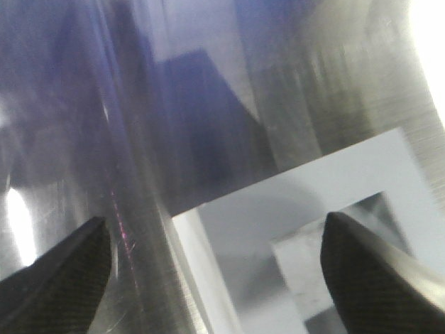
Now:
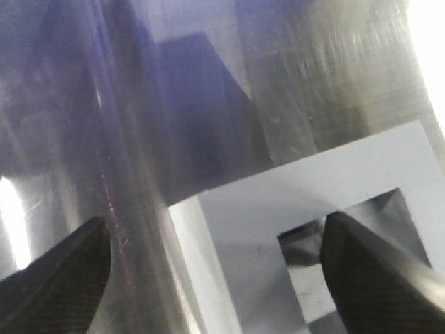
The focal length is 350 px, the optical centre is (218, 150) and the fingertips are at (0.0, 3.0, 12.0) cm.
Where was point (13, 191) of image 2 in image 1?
[30, 198]
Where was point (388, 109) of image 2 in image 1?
[381, 115]
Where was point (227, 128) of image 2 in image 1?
[228, 137]
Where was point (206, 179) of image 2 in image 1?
[209, 185]
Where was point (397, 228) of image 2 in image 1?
[383, 225]
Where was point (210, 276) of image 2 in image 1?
[212, 279]
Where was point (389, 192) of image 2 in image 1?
[373, 196]
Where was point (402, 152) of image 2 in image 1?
[386, 155]
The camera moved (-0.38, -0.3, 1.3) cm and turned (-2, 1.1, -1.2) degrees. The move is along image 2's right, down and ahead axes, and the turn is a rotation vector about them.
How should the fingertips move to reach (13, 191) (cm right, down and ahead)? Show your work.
Match in image 1: (30, 198)
Lens distortion: small
Without the rotation = (30, 198) rotated by (2, -1.1, 1.2) degrees = (21, 182)
Shift in y = 182 - 191 = -9 px, too small to triangulate
Estimated depth: about 17.3 cm
Right of the camera = (x - centre x) * depth / focal length = (13 - 218) * 17.3 / 350 = -10.1 cm
Down from the camera = (y - centre y) * depth / focal length = (191 - 150) * 17.3 / 350 = 2.0 cm
Offset = (right, down, depth) - fingertips = (-10.1, 2.0, 17.3) - (0.0, 3.0, 12.0) = (-10.1, -1.0, 5.3) cm
Is that point where the fingertips would close? no
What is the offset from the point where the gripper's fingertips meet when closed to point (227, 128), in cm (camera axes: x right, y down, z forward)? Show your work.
Match in image 1: (228, 137)
Lens distortion: small
Without the rotation = (228, 137) rotated by (2, -1.1, 1.2) degrees = (222, 125)
Shift in x = 222 - 227 = -5 px, too small to triangulate
Estimated depth: about 20.6 cm
Right of the camera = (x - centre x) * depth / focal length = (227 - 218) * 20.6 / 350 = 0.5 cm
Down from the camera = (y - centre y) * depth / focal length = (128 - 150) * 20.6 / 350 = -1.3 cm
Offset = (right, down, depth) - fingertips = (0.5, -1.3, 20.6) - (0.0, 3.0, 12.0) = (0.5, -4.3, 8.6) cm
Is that point where the fingertips would close? no
